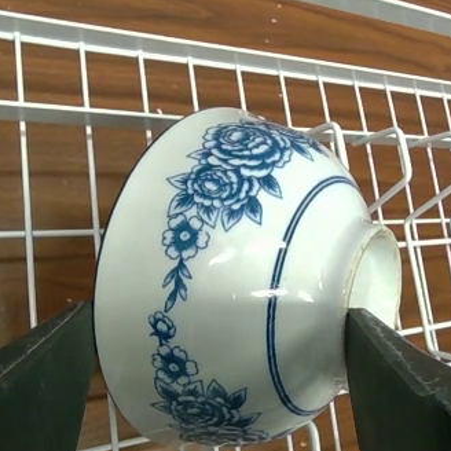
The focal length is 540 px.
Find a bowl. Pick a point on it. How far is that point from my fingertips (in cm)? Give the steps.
Where the fingertips would meet: pixel (219, 322), depth ~ 14.8 cm
Bowl: pixel (227, 257), depth ~ 13.5 cm
Forward = object depth - fingertip depth = 13.5 - 14.8 = -1.3 cm
Right of the fingertips ~ 0.3 cm
Down from the fingertips ~ -1.8 cm
Straight-line distance = sqrt(forward**2 + right**2 + down**2) = sqrt((-1.3)**2 + 0.3**2 + (-1.8)**2) = 2.2 cm
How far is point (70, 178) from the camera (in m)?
0.264
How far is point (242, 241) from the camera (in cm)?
13.6
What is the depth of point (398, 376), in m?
0.099
